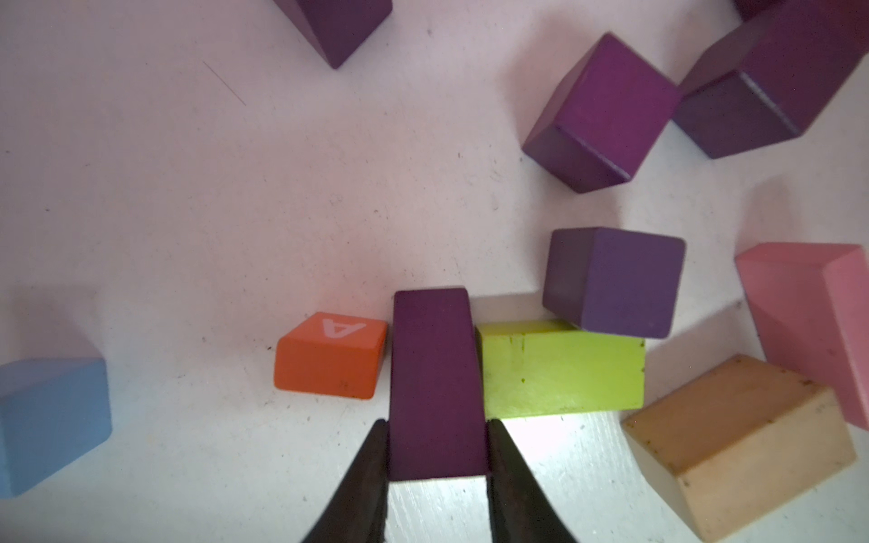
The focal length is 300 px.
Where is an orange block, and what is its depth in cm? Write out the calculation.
Location: (327, 357)
Opposite edges: (276, 348), (380, 360)
Apparent span = sqrt((380 - 276)^2 + (360 - 348)^2) = 105 px
Physical span ≈ 3.0 cm
Distance = focal length * physical span / apparent span = 300 * 3.0 / 105 = 8.6 cm
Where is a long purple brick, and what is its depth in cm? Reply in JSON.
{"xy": [336, 23], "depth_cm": 9.4}
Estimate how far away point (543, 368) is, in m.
0.11
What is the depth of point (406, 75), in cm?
11.3
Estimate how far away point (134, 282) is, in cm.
11.3
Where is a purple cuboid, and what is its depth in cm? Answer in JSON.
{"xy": [613, 272], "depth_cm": 9.4}
